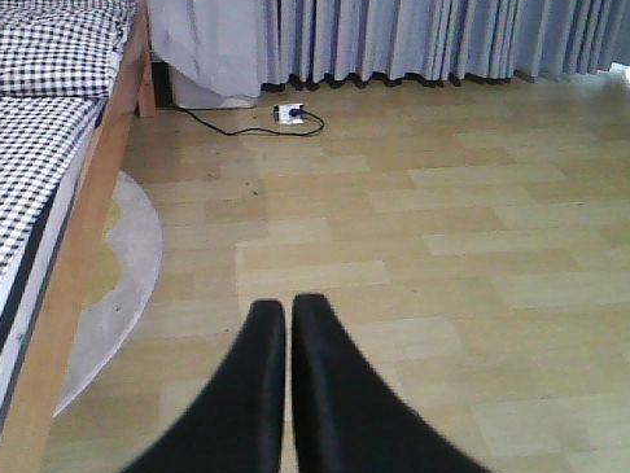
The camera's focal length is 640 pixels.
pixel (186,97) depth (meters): 2.42
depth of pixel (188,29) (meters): 2.27
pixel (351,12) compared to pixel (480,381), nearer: pixel (480,381)
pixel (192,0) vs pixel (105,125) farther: pixel (192,0)
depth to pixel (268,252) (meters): 1.71
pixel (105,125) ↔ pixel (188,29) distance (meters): 0.98
